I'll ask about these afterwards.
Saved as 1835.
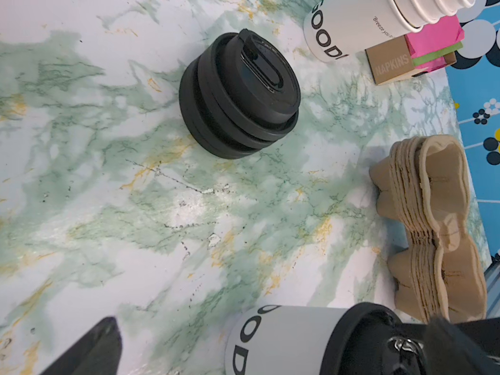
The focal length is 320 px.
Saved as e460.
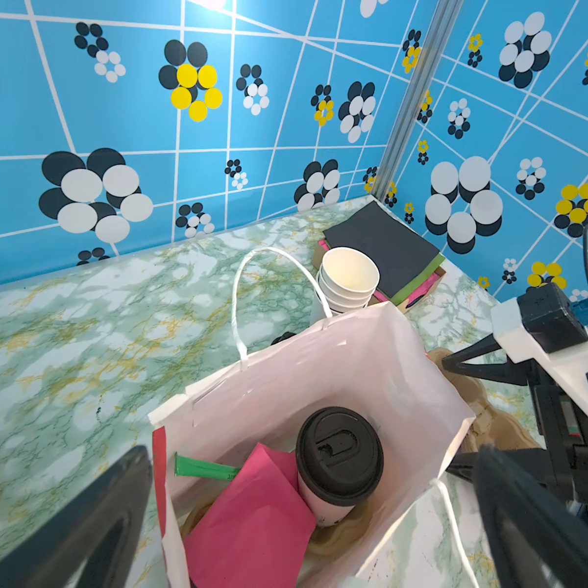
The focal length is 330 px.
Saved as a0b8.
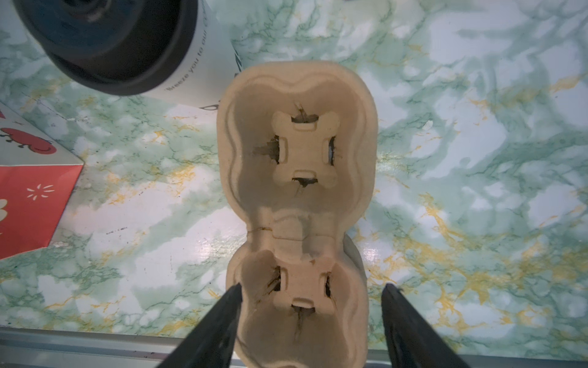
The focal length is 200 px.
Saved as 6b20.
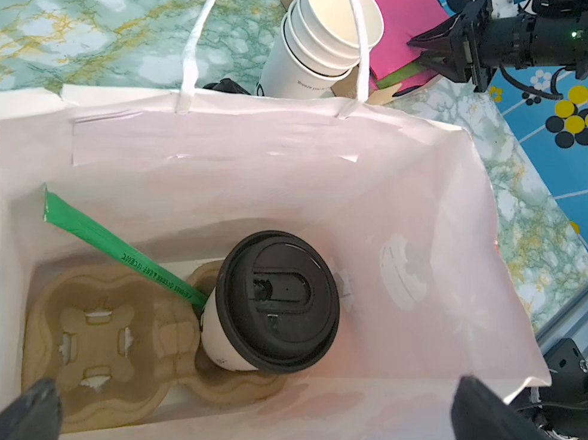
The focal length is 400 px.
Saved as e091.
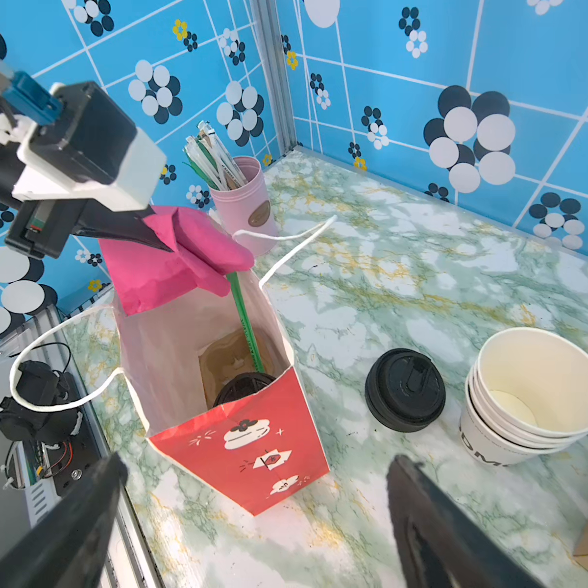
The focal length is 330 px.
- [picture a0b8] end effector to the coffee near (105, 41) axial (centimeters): 5.0
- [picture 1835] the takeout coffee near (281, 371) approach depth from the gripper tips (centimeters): 5.1
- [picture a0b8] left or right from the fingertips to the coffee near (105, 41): left
